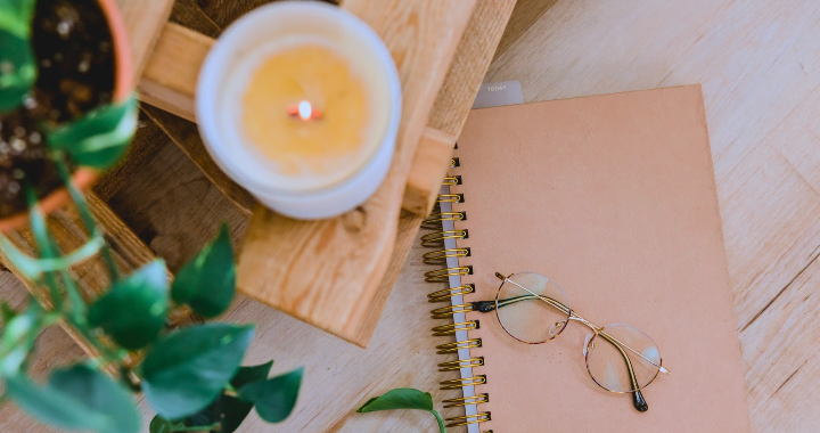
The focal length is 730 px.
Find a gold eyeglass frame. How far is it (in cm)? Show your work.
Position in the image: (560, 327)
Edges: (497, 291), (652, 382)
Apparent size = √((652 - 497)² + (382 - 291)²) = 180 px
Actual size ≈ 13.9 cm
Distance from the camera = focal length × actual size / apparent size = 730 × 13.9 / 180 = 56.4 cm
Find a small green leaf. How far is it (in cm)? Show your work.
Position in the image: (193, 367)
Edges: (148, 401), (251, 326)
Apparent size = √((251 - 148)² + (401 - 326)²) = 127 px
Actual size ≈ 5.8 cm
Distance from the camera = focal length × actual size / apparent size = 730 × 5.8 / 127 = 33.3 cm
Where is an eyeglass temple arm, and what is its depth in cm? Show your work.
Position in the image: (573, 316)
Edges: (495, 275), (648, 405)
Apparent size = √((648 - 495)² + (405 - 275)²) = 201 px
Actual size ≈ 15.5 cm
Distance from the camera = focal length × actual size / apparent size = 730 × 15.5 / 201 = 56.3 cm
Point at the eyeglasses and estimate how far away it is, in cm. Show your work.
Position in the image: (600, 348)
Edges: (498, 291), (653, 377)
Apparent size = √((653 - 498)² + (377 - 291)²) = 177 px
Actual size ≈ 13.9 cm
Distance from the camera = focal length × actual size / apparent size = 730 × 13.9 / 177 = 57.3 cm
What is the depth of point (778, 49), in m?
0.607
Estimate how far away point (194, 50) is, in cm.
36.4
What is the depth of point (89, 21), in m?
0.330
